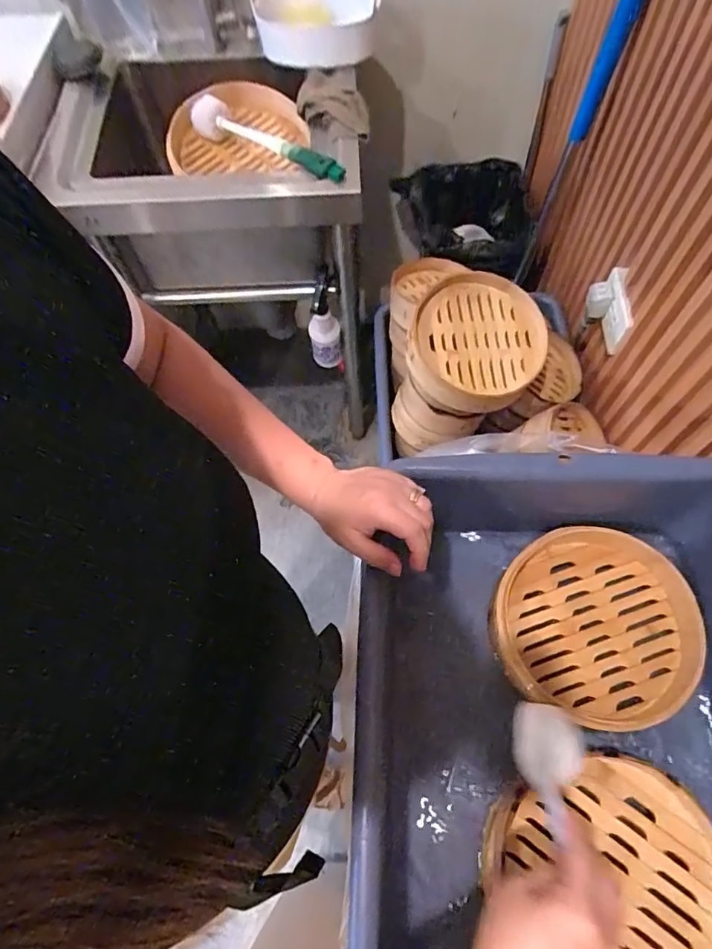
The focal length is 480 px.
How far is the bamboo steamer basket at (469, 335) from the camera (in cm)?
74.1
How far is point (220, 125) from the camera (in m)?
0.776
